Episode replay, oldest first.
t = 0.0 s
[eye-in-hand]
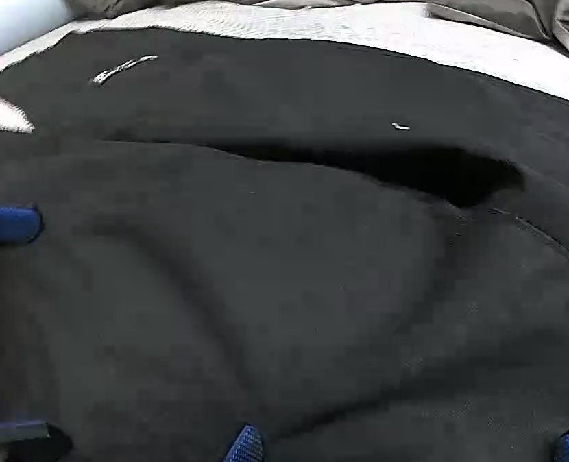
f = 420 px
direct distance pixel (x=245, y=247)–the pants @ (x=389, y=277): 2.6 inches
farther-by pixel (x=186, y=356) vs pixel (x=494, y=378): 1.0 inches
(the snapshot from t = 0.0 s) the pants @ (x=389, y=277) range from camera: 6.8 inches
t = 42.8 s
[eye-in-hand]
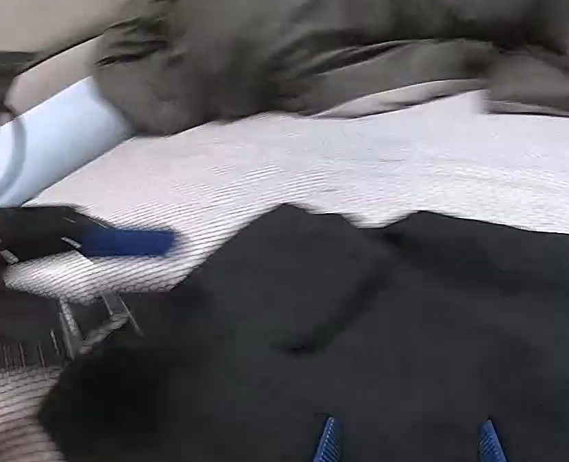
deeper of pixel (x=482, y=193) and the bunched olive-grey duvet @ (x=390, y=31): the bunched olive-grey duvet @ (x=390, y=31)
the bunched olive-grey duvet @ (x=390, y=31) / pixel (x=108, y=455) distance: 25.4 inches
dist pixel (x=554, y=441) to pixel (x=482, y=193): 9.4 inches
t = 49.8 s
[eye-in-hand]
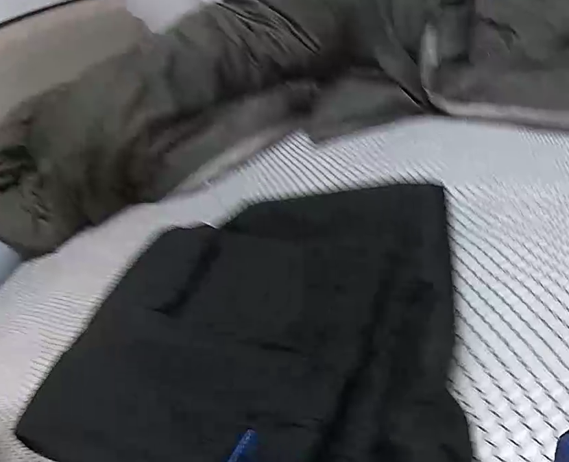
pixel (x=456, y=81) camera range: 21.6 inches
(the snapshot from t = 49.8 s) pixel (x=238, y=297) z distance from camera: 10.1 inches
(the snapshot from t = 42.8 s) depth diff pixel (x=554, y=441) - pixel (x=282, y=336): -3.2 inches
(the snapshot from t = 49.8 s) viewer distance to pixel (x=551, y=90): 17.1 inches
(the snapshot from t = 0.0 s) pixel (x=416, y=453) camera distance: 4.7 inches
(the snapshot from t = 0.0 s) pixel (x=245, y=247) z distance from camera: 7.5 inches
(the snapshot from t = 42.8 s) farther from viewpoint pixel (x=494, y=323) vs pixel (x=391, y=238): pixel (x=391, y=238)
